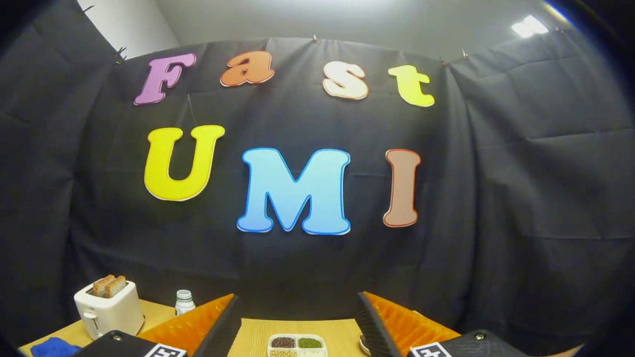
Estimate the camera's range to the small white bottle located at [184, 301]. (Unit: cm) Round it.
41 centimeters, roughly.
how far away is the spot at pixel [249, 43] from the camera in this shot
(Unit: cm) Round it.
It's 70 centimeters away.
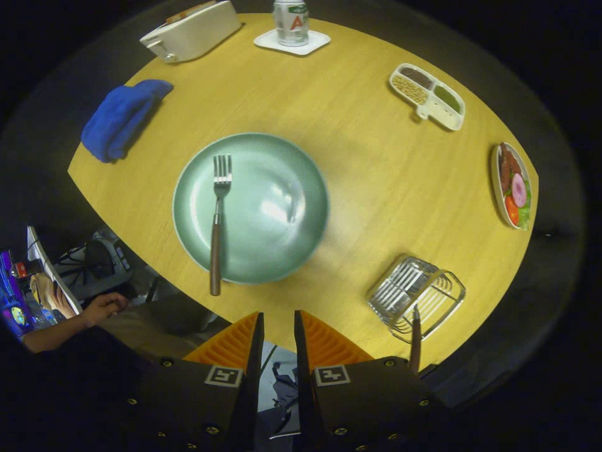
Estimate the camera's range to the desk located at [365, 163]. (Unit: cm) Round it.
27 centimeters, roughly.
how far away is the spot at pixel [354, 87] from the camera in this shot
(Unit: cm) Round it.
It's 25 centimeters away.
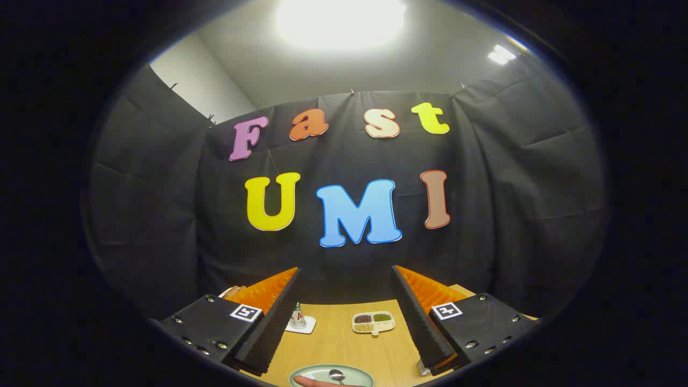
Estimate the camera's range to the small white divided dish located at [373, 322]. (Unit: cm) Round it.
49 centimeters, roughly.
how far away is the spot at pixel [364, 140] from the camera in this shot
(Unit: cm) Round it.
It's 69 centimeters away.
